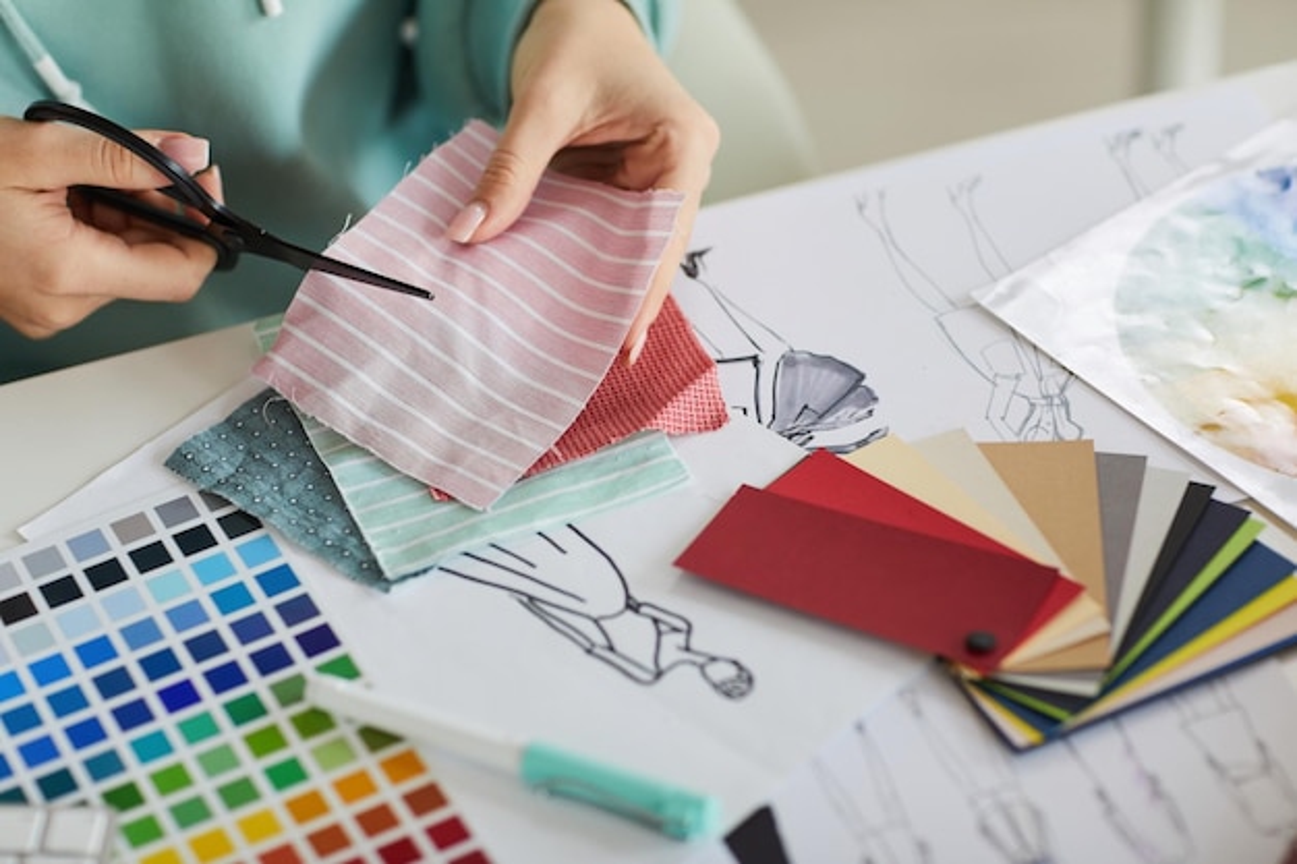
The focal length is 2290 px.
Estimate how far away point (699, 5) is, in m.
1.094
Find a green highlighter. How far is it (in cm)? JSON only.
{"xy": [527, 759], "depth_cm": 65.8}
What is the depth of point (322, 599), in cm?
72.4
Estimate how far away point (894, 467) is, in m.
0.751
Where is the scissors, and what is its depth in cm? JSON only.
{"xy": [206, 204], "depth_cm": 80.2}
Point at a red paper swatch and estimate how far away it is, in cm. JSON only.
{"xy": [879, 574], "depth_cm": 70.3}
